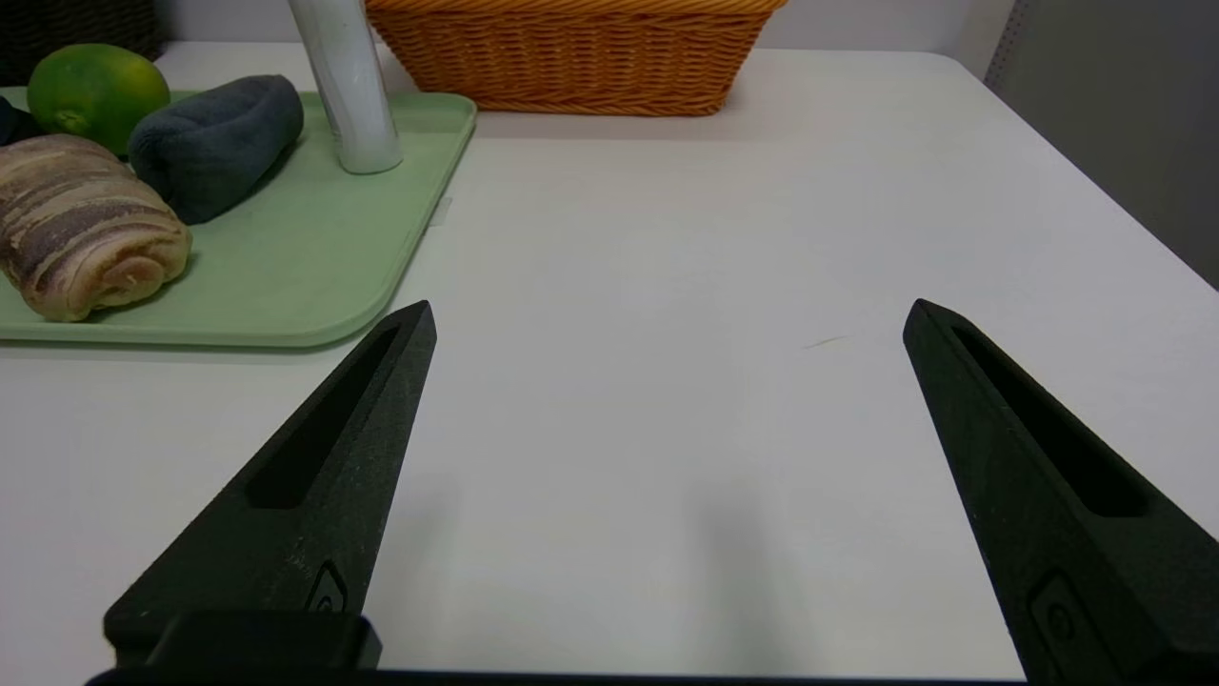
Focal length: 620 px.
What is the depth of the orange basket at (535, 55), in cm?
43.2
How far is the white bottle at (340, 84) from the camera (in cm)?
34.4
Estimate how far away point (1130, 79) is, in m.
0.58
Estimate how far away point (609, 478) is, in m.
0.22
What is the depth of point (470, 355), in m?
0.27
